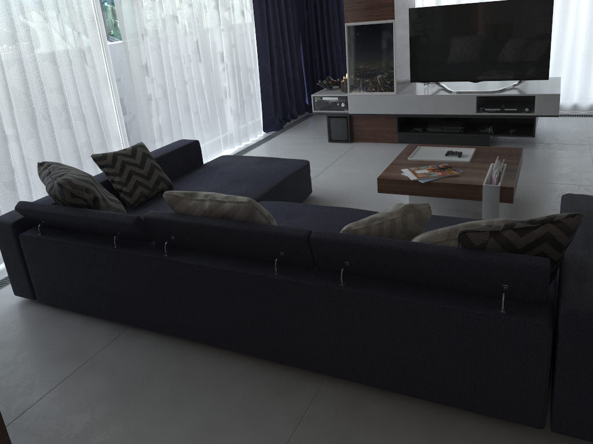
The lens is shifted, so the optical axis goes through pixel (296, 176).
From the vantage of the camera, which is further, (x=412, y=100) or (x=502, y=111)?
(x=412, y=100)

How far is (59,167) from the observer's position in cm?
271

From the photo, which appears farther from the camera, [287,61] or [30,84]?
[287,61]

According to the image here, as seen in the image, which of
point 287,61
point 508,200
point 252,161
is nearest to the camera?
point 508,200

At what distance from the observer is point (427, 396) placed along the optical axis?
6.04 feet

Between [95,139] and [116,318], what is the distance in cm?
185

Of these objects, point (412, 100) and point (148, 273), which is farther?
point (412, 100)

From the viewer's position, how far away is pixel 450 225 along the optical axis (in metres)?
2.56

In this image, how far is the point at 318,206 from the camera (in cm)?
301

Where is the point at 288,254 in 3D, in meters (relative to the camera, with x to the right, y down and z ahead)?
(-0.03, 0.31, 2.02)

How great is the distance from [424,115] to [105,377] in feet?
12.1

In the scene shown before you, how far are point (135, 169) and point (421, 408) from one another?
2.20 meters

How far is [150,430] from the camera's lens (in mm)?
1881

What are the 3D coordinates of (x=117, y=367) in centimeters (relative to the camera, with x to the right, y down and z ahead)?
(-79, 84, 224)

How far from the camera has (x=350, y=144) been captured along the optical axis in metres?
5.28

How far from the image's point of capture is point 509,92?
179 inches

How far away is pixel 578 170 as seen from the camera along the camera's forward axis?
3988 millimetres

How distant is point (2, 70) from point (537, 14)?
4.15 meters

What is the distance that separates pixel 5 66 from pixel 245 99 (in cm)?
277

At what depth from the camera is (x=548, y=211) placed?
131 inches

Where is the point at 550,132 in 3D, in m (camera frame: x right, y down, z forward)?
(2.51, -0.44, 5.05)

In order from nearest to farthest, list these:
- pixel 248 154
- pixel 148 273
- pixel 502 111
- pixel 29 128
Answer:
pixel 148 273 → pixel 29 128 → pixel 502 111 → pixel 248 154

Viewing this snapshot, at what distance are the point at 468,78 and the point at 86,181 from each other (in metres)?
3.61
